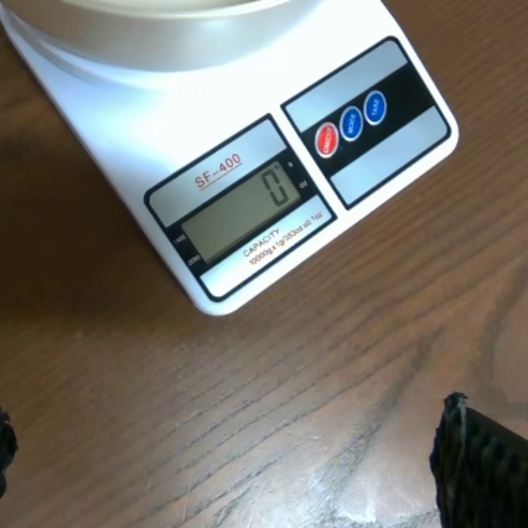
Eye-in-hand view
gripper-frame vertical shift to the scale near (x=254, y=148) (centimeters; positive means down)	-2.6
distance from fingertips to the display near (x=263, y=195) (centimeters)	12.8
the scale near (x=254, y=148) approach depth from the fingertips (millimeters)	136
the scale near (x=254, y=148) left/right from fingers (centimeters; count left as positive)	-1.2
